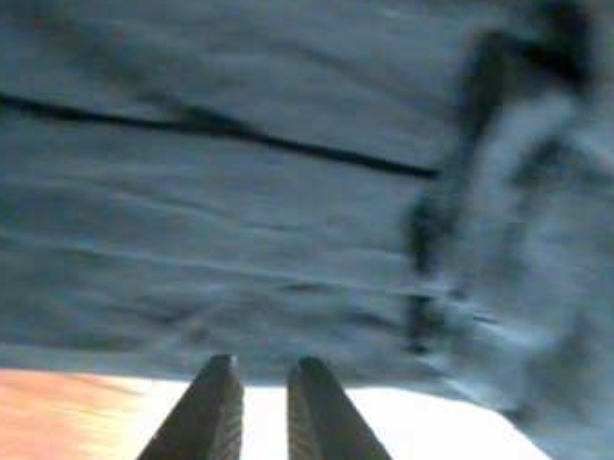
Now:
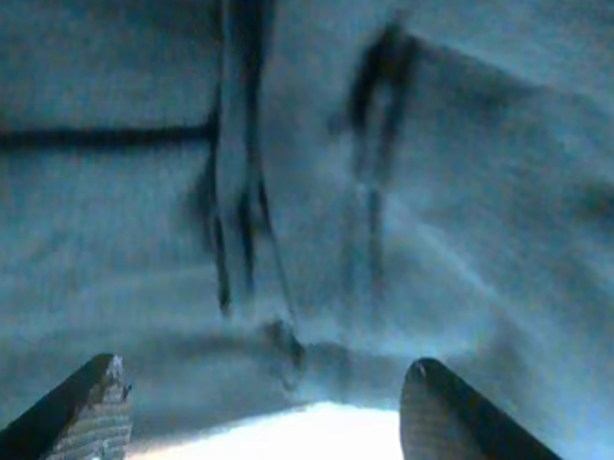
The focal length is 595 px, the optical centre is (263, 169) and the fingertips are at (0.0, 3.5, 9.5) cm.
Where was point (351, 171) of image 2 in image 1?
[515, 210]
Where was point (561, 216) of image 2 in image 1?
out of view
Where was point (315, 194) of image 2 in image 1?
[491, 220]
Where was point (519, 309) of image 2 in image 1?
[593, 305]
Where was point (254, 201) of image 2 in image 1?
[453, 217]
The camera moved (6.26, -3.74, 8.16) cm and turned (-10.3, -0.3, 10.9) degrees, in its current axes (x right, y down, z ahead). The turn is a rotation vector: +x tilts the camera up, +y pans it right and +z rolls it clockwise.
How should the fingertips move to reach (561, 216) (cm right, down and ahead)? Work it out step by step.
Same point in image 1: out of view, so can't triangulate
Depth by eye ≈ 11.2 cm
Right of the camera = (x - centre x) · depth / focal length = (561 - 263) · 11.2 / 595 = 5.6 cm
Down from the camera = (y - centre y) · depth / focal length = (216 - 169) · 11.2 / 595 = 0.9 cm
From the fingertips = (right, down, depth) - fingertips = (5.6, 0.9, 11.2) - (0.0, 3.5, 9.5) = (5.6, -2.6, 1.7) cm
Between the fingers? no
